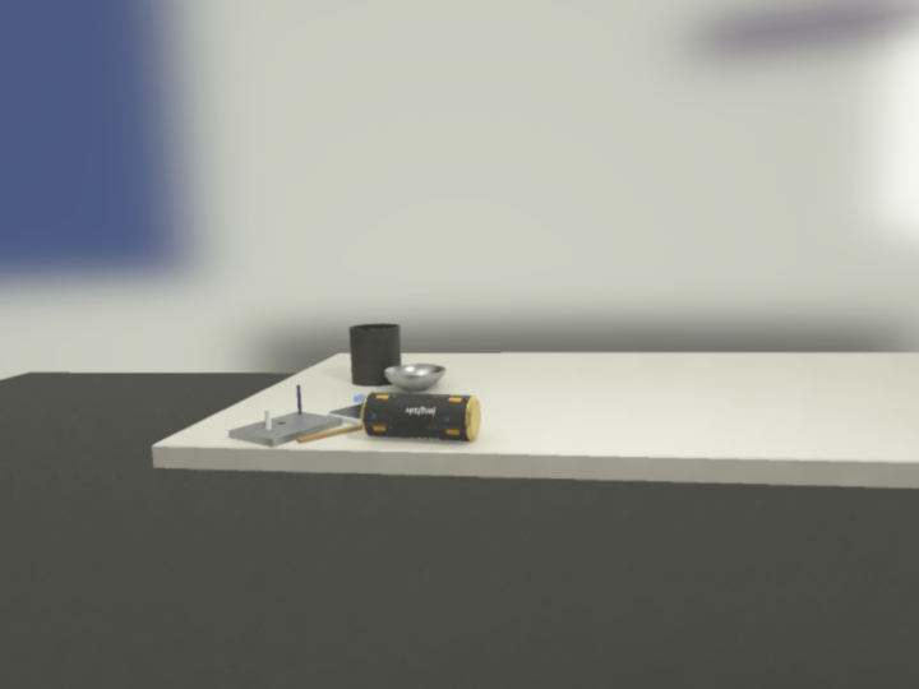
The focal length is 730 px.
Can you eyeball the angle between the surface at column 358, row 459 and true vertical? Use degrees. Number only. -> 0
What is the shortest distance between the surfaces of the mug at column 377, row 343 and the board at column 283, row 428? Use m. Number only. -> 0.21
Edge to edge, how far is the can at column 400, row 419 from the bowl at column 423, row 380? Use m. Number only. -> 0.19
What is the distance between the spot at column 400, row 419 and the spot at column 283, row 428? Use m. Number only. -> 0.16
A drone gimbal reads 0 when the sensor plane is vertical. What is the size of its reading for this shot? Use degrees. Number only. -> 8
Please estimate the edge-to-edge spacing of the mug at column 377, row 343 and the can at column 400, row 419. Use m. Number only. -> 0.27
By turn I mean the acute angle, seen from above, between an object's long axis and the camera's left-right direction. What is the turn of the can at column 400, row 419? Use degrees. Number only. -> 16
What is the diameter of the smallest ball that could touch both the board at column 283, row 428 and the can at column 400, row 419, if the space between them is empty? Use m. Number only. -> 0.06
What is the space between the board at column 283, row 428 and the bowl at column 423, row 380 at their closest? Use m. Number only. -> 0.17
